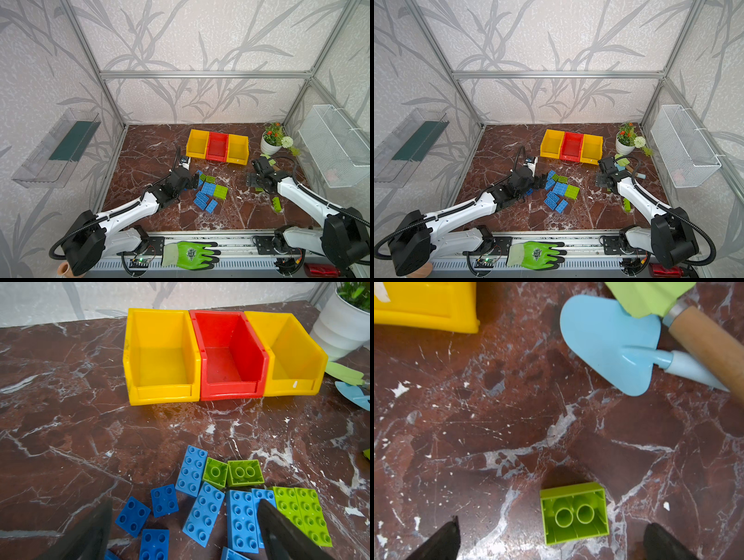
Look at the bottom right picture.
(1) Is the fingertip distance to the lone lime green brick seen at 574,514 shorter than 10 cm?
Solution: yes
